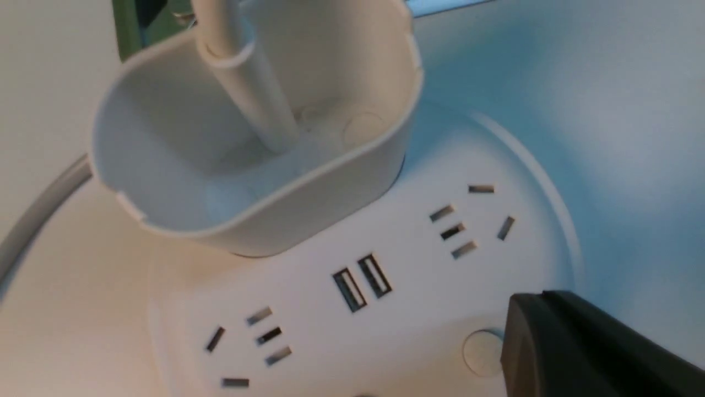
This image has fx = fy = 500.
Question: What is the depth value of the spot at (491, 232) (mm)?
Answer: Somewhere near 149mm.

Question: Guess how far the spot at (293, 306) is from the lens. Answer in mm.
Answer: 149mm.

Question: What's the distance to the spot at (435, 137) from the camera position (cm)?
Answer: That's 15.8cm.

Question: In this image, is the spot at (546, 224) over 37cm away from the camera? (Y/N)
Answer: N

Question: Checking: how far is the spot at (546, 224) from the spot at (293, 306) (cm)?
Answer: 8.0cm or so.

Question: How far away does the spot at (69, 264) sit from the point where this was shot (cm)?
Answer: Depth: 18.9cm.

